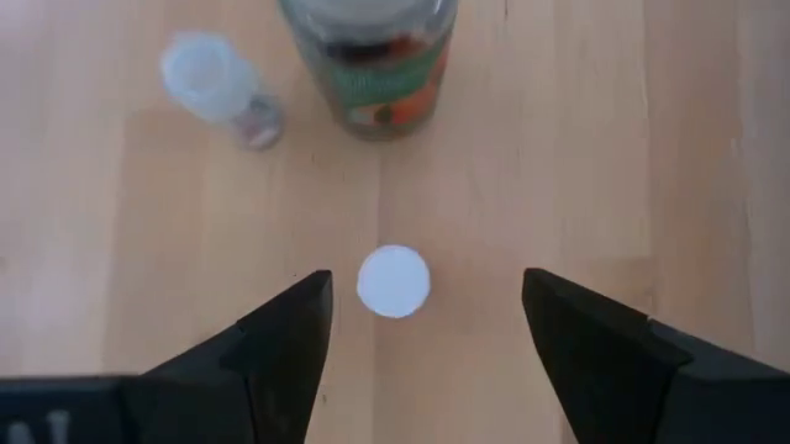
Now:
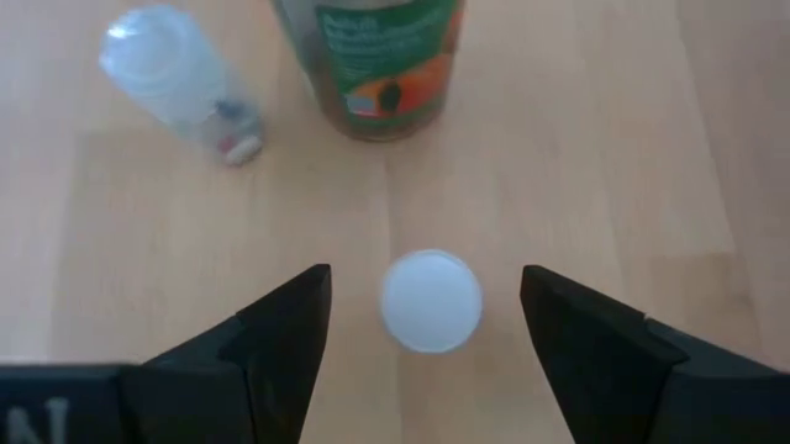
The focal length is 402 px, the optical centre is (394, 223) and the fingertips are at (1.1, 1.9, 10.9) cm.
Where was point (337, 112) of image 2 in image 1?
[343, 121]
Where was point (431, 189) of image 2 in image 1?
[416, 185]
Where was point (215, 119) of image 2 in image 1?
[244, 113]
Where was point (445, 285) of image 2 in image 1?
[405, 273]
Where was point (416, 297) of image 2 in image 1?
[383, 282]
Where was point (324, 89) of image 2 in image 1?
[333, 102]
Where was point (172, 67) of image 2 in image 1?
[216, 84]
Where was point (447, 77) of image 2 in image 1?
[435, 96]
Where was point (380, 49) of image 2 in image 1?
[377, 87]
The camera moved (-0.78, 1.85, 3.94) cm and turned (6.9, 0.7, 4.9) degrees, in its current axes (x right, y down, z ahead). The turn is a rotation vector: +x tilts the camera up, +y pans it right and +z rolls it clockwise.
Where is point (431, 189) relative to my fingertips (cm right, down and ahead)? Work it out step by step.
In image 1: (416, 185)
Lens distortion: small
With the camera's turn undone = (416, 185) rotated by (-6.9, -0.7, -4.9) degrees = (410, 232)
Shift in y = 232 − 189 = 43 px
Pixels from centre = 232 − 223 = 9 px
Depth = (focal length × move down − pixels from centre × move ahead) ÷ shift = (402 × 1.85 − 9 × 3.94) ÷ 43 = (743.7 − 35.46) ÷ 43 = 708.24 ÷ 43 = 16.5 cm
Right of the camera = (x − centre x) × depth ÷ focal length = (431 − 394) × 16.5 ÷ 402 = 1.5 cm
Down from the camera = (y − centre y) × depth ÷ focal length = (189 − 223) × 16.5 ÷ 402 = -1.4 cm
Offset = (right, down, depth) − fingertips = (1.5, -1.4, 16.5) − (1.1, 1.9, 10.9) = (0.4, -3.3, 5.6) cm
Would closing now pinch that exact spot? no
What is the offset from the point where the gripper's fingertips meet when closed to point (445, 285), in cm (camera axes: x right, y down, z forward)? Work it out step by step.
In image 1: (405, 273)
Lens distortion: small
With the camera's turn undone = (405, 273) rotated by (-6.9, -0.7, -4.9) degrees = (407, 322)
Shift in x = 407 − 445 = -38 px
Pixels from centre = 407 − 394 = 13 px
Depth = (focal length × move right − pixels from centre × move ahead) ÷ shift = (402 × (-0.78) − 13 × 3.94) ÷ (-38) = (-313.56 − 51.22) ÷ (-38) = -364.78 ÷ (-38) = 9.6 cm
Right of the camera = (x − centre x) × depth ÷ focal length = (445 − 394) × 9.6 ÷ 402 = 1.2 cm
Down from the camera = (y − centre y) × depth ÷ focal length = (285 − 223) × 9.6 ÷ 402 = 1.5 cm
Offset = (right, down, depth) − fingertips = (1.2, 1.5, 9.6) − (1.1, 1.9, 10.9) = (0.1, -0.4, -1.3) cm
Would closing now pinch that exact spot? yes
